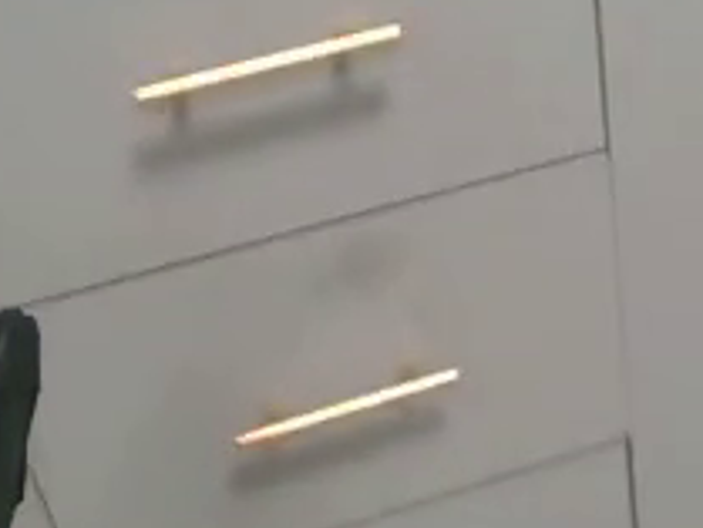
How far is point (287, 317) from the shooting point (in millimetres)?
680

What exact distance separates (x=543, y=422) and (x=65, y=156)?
1.226ft

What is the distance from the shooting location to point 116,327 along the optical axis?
0.654m

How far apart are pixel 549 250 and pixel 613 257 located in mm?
48

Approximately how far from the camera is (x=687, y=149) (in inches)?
27.92

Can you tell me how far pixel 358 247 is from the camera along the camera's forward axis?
2.208 feet

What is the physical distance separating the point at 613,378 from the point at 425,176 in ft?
0.718

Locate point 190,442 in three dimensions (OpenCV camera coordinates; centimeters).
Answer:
(-10.3, 11.5, 69.9)

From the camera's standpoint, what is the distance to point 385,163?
65.7 cm

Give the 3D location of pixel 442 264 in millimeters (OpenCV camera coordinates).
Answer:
(57, 1, 693)

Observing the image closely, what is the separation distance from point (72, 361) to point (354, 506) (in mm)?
226

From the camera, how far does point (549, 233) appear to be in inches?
27.74

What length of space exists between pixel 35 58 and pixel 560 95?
30.2 centimetres

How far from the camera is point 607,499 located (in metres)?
0.818

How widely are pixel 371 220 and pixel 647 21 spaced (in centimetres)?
20.3

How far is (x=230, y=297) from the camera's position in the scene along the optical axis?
0.665 m

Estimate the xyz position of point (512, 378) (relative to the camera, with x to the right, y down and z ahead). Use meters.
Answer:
(0.111, 0.079, 0.745)

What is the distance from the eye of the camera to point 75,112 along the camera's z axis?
1.960ft
